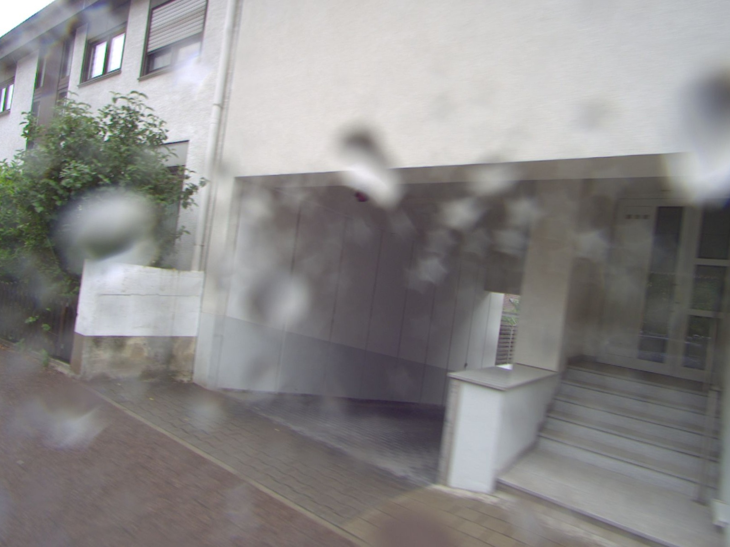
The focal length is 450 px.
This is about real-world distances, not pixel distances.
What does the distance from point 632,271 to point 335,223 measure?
4.59 meters

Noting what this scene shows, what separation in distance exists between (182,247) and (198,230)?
1.99 ft

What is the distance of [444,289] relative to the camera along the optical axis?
38.6ft

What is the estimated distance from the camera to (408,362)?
10.5m

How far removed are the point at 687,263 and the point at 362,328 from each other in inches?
205

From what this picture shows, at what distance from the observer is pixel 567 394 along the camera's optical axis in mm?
5476

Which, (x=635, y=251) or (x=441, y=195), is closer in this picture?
(x=635, y=251)

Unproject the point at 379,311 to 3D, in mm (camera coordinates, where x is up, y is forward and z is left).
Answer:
(-754, 9307, -289)

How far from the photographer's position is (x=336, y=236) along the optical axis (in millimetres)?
7949

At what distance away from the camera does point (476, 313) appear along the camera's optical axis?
45.1ft

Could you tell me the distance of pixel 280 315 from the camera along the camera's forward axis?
6967mm

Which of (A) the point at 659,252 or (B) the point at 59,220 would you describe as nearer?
(B) the point at 59,220

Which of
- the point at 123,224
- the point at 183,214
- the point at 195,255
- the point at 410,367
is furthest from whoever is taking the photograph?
the point at 410,367

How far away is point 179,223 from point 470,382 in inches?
401

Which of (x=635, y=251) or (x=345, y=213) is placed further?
(x=345, y=213)

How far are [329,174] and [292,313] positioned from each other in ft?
9.03

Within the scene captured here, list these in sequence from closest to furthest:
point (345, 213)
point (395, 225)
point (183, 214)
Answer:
point (183, 214) → point (345, 213) → point (395, 225)

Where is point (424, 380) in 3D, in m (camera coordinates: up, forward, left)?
(-2.58, 11.26, -1.47)

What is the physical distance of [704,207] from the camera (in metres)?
6.27

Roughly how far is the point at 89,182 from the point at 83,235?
679 millimetres

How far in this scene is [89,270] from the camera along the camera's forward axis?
4994mm

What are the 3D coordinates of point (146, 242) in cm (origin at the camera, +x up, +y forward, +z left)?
(40, 584, 290)

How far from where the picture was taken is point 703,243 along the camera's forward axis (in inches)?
245
